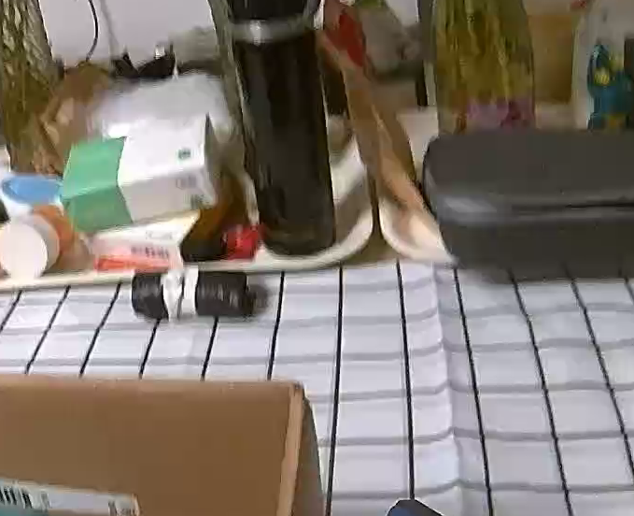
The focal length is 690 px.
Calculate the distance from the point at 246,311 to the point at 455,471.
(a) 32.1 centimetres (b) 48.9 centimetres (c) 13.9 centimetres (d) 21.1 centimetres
d
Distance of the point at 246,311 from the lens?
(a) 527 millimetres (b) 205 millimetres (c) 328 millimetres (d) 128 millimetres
a
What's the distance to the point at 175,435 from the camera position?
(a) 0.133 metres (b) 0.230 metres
b
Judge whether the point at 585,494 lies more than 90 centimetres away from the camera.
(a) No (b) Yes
a
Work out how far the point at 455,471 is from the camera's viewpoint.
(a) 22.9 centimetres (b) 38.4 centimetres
b
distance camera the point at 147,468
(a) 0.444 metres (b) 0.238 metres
b
